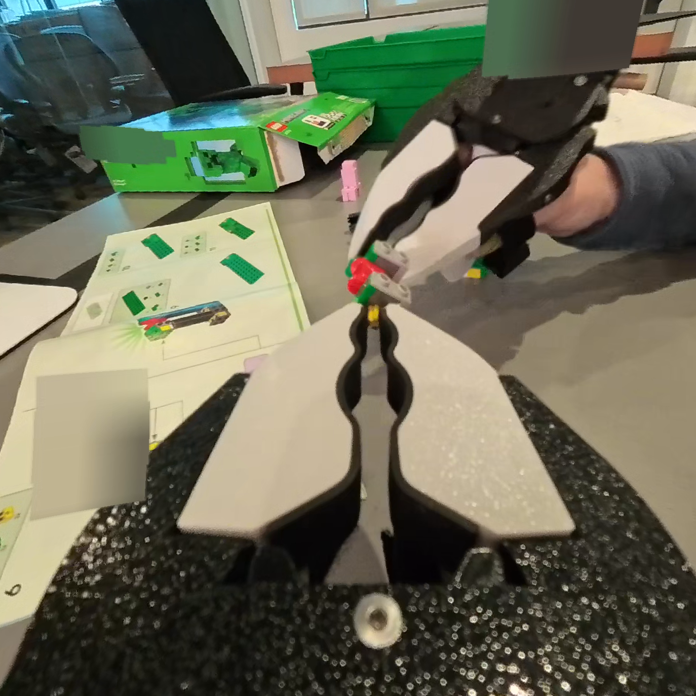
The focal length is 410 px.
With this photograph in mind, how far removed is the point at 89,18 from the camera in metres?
3.217

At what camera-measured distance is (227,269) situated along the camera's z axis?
366 mm

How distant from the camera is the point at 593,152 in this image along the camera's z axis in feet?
0.744

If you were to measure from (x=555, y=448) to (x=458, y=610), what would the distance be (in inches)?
1.51

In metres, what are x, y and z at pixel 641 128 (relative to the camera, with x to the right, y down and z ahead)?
(0.376, -0.280, 0.486)

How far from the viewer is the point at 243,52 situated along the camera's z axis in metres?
3.872

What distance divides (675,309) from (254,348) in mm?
271

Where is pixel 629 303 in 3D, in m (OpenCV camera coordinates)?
(0.190, -0.031, 0.259)

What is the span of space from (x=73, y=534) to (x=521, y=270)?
315mm

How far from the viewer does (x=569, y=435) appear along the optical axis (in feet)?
0.256

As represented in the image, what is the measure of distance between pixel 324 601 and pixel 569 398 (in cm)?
19.7

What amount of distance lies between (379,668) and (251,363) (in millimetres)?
220

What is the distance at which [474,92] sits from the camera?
0.691ft

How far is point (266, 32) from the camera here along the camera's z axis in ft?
12.539

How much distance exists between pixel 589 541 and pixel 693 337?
0.784 feet

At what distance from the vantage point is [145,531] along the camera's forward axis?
0.066 meters

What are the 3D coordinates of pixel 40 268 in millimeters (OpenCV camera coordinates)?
(-305, -82, 429)

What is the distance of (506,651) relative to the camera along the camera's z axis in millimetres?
47
